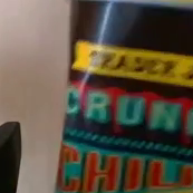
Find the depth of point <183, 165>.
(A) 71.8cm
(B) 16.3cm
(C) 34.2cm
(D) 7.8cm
(D) 7.8cm
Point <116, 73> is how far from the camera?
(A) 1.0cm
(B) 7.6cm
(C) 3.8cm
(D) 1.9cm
(B) 7.6cm
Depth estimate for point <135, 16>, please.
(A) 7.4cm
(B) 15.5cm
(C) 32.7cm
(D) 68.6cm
(A) 7.4cm
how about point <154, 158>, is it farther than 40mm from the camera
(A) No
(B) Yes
(B) Yes
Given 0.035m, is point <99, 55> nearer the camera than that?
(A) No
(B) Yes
(A) No
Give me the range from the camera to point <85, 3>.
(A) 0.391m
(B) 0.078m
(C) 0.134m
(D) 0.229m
(B) 0.078m
